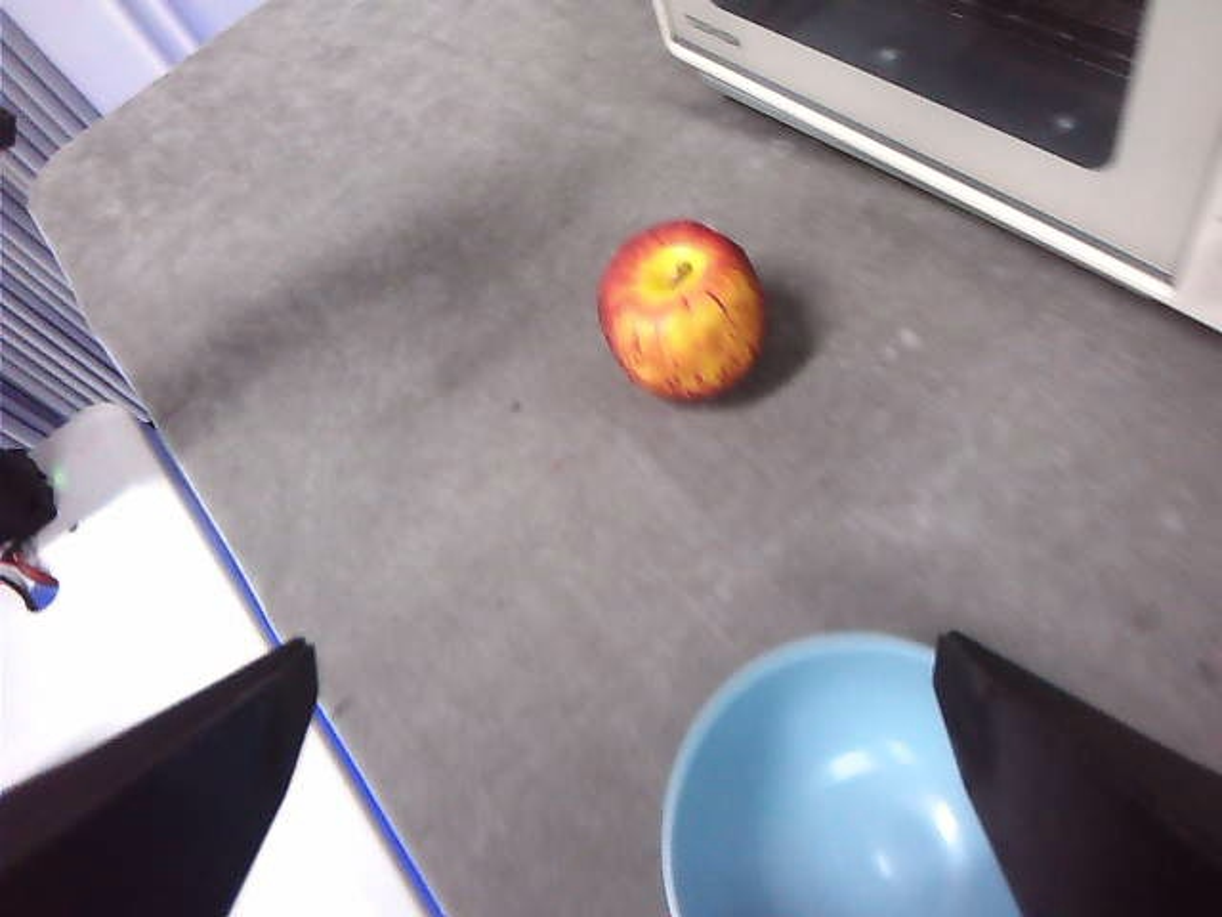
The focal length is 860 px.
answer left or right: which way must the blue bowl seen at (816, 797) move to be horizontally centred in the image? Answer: Left
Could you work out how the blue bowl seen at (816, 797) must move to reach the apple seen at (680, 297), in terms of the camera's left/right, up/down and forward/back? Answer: Left: 1.7 in, up: 7.2 in, forward: 2.3 in
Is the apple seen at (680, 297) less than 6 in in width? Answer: Yes
